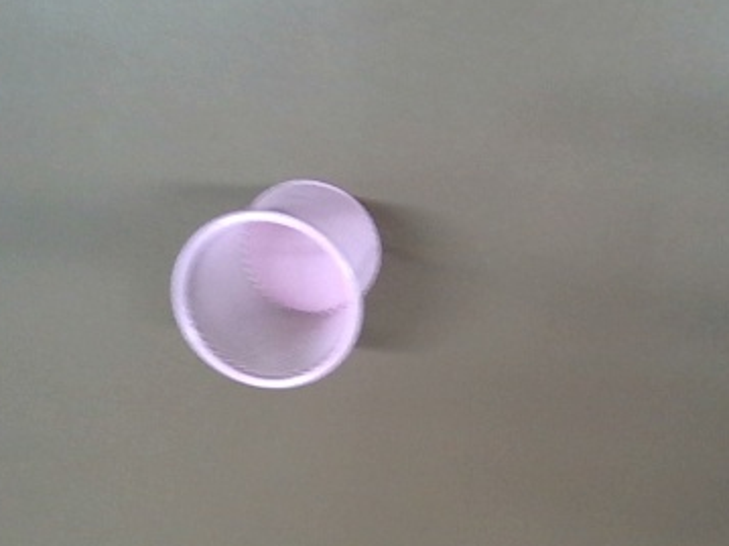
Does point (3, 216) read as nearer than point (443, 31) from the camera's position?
No

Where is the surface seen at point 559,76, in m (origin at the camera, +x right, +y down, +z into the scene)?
(0.108, -0.108, 0.427)

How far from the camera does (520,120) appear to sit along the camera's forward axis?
438 mm

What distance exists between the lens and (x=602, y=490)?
1.633ft

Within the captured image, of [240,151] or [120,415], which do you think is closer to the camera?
[240,151]

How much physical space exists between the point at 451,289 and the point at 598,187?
0.10 meters

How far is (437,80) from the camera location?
43.8 centimetres

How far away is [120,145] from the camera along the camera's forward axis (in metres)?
0.48

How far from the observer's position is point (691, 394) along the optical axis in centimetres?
47.0

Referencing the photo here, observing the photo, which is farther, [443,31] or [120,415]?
[120,415]

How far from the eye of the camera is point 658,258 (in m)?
0.45

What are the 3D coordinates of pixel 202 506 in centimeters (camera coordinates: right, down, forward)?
(-10.9, 15.9, 54.5)

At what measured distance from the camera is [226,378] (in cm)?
51.3

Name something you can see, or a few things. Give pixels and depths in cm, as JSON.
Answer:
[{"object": "pink cup", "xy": [267, 297], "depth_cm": 48.2}]

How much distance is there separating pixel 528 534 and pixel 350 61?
12.76 inches

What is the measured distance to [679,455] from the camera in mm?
483

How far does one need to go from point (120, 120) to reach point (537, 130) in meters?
0.24

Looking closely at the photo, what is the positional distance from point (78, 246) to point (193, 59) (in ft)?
0.45
